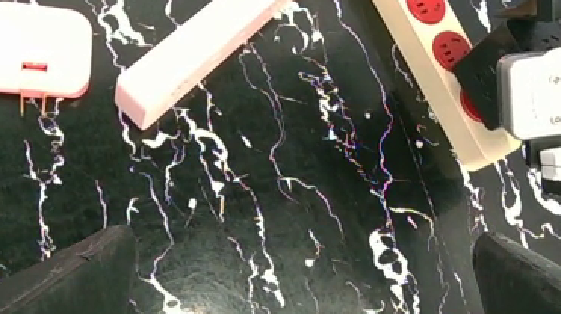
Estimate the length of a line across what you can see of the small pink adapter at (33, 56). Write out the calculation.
True span: about 5.9 cm
Edges: (33, 5), (33, 97)
Apparent span = 97 - 5 = 92 px
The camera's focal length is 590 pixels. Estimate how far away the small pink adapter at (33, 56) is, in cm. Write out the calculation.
Distance = focal length * true span / apparent span = 590 * 5.9 / 92 = 37.8 cm
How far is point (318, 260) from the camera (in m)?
0.41
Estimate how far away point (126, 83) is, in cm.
35.3
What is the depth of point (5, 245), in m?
0.34
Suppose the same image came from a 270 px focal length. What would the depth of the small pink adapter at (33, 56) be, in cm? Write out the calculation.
Distance = focal length * true span / apparent span = 270 * 5.9 / 92 = 17.3 cm
